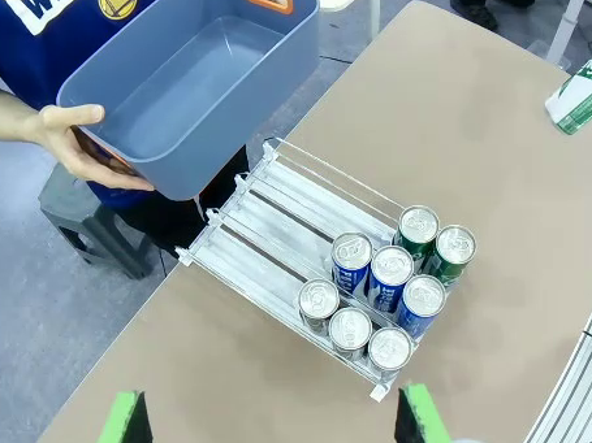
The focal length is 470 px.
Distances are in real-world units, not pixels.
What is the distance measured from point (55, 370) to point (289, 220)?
1335 mm

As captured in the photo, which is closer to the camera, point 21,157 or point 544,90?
point 544,90

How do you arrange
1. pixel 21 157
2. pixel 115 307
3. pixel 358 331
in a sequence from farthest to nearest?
1. pixel 21 157
2. pixel 115 307
3. pixel 358 331

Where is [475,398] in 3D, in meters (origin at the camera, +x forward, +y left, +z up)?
(0.606, -0.261, -0.249)

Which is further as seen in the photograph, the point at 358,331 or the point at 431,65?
the point at 431,65

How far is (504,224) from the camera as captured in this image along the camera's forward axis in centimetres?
71.2

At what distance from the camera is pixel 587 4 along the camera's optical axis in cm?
218.0

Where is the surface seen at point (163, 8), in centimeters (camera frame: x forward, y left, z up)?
(53.1, 16.3, 27.0)

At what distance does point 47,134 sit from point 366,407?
1.788 ft

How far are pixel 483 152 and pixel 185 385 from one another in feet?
2.042

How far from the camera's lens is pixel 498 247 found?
0.697 meters

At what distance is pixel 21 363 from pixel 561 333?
1.803m

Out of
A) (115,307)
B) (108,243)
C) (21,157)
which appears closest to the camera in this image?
(108,243)

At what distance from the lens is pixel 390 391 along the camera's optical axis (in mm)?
624

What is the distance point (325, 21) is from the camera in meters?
2.194

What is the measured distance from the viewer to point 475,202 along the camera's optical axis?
0.732 meters

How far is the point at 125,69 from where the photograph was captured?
0.541 meters

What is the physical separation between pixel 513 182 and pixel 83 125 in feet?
2.166

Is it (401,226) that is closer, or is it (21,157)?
(401,226)

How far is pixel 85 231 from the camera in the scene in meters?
1.404

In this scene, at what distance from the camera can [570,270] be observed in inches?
26.30

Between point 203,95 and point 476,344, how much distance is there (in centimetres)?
51.7

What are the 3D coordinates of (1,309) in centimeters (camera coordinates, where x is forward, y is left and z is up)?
(167.1, 123.2, -35.6)
